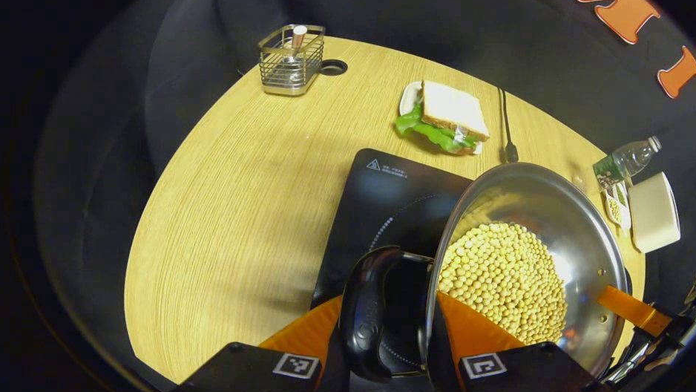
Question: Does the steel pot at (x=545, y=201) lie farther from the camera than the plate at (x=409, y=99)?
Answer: No.

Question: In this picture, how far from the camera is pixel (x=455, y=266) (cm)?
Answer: About 16.1 cm.

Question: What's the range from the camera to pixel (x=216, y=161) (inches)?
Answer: About 9.6 in.

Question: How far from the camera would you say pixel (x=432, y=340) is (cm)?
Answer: About 8.3 cm.

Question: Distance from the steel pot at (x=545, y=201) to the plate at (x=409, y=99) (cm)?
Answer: About 21.2 cm.

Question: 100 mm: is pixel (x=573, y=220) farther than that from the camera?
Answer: Yes.

